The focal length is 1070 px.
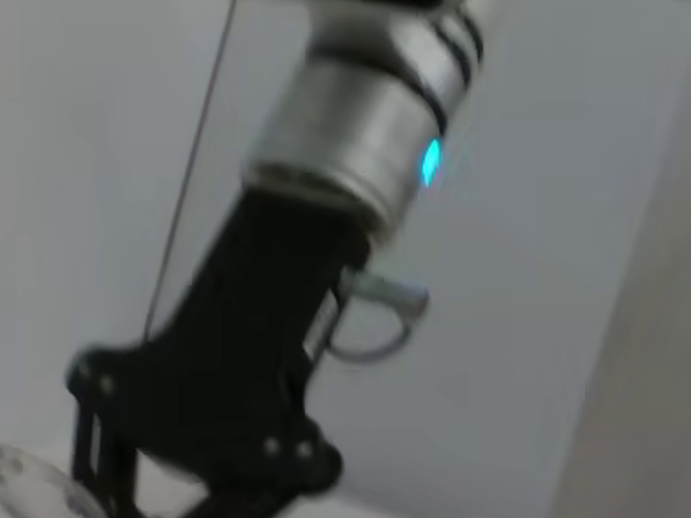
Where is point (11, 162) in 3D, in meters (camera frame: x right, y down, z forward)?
(-0.220, -0.063, 0.715)

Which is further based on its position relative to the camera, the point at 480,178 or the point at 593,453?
the point at 593,453

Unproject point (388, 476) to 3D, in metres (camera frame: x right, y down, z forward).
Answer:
(0.038, 0.191, 0.935)

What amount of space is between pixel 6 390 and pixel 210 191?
24.9 centimetres

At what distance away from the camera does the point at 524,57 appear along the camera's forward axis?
87.2 cm

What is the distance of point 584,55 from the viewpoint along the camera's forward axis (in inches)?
34.01

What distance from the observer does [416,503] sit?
0.931m

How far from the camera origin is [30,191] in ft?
2.446

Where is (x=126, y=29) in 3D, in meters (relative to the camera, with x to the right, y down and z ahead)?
(-0.160, -0.168, 0.793)

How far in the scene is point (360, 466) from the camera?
3.079ft

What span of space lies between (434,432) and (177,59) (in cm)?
38.1

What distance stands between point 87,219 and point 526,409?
0.393 m

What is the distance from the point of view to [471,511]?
924 mm

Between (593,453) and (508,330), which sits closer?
(508,330)

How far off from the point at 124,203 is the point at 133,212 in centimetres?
1.7

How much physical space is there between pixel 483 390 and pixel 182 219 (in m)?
0.301

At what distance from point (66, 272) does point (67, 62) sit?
0.166 metres

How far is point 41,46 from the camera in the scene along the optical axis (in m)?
0.707

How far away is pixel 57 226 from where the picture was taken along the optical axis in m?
0.790

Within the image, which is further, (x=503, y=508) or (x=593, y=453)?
(x=593, y=453)

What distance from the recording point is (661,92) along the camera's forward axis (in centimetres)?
85.7
